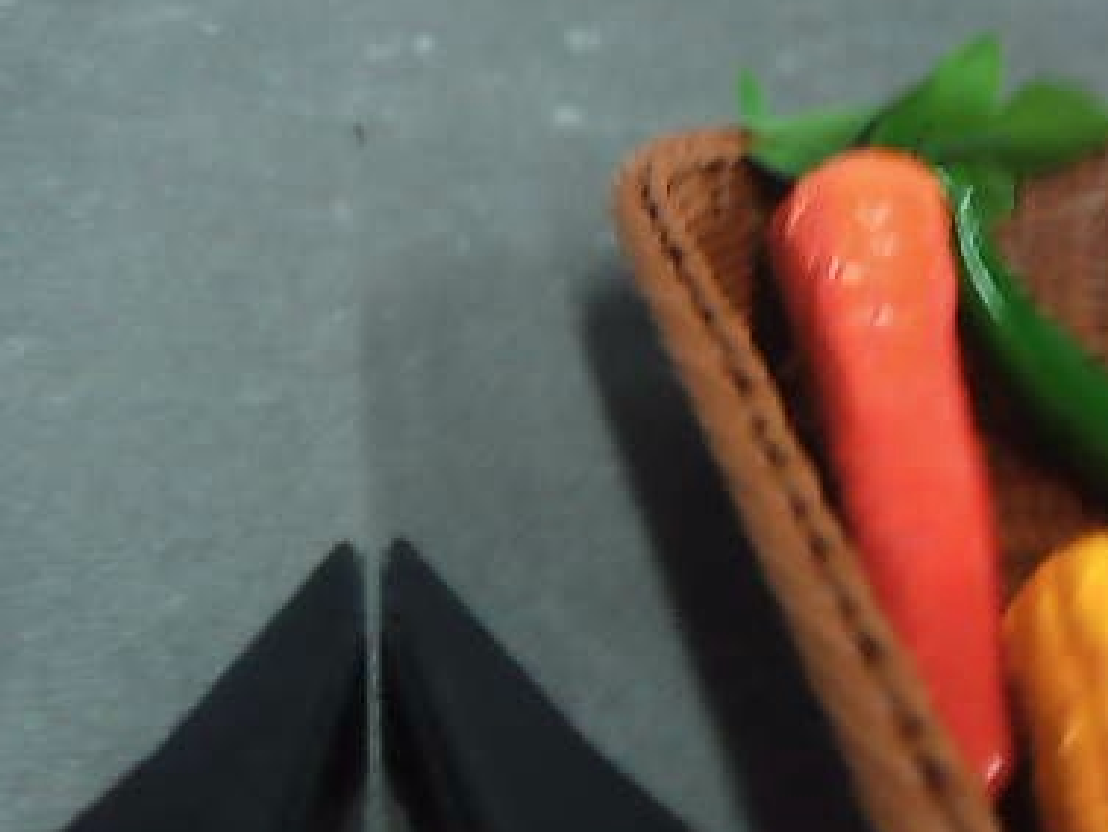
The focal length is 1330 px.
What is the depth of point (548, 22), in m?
0.585
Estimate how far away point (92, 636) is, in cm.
28.6
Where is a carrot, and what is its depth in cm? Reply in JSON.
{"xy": [865, 227], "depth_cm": 29.8}
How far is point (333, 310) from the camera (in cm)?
39.2
